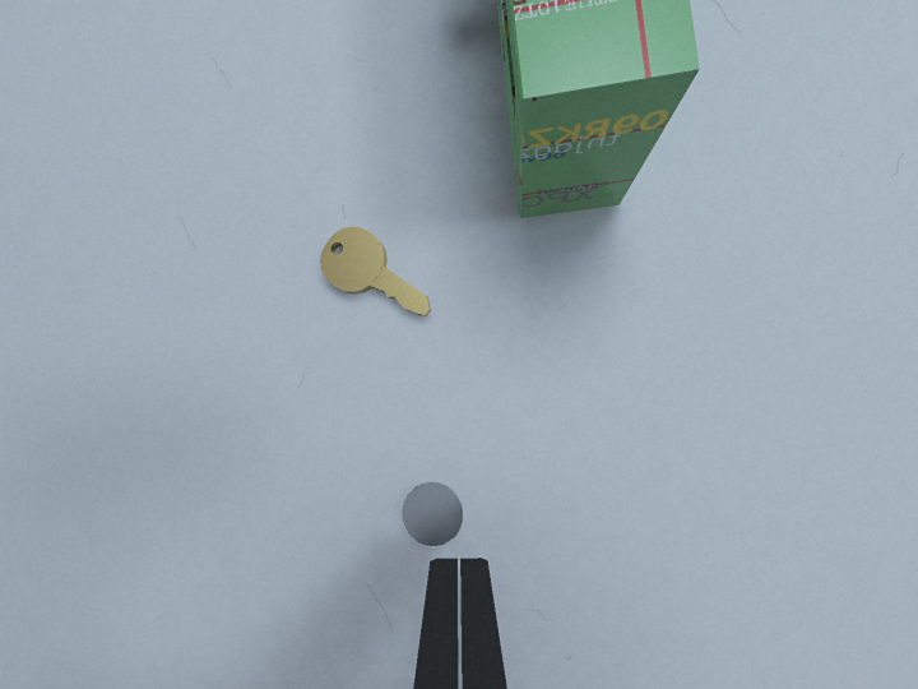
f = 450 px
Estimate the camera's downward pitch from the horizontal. 81 degrees
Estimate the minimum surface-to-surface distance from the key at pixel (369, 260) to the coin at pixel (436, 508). 49mm
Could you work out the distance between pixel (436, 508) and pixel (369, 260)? 77mm
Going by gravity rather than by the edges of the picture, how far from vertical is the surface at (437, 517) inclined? 90 degrees
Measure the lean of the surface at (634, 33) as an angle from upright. 90 degrees
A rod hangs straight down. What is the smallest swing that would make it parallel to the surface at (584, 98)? 0 degrees
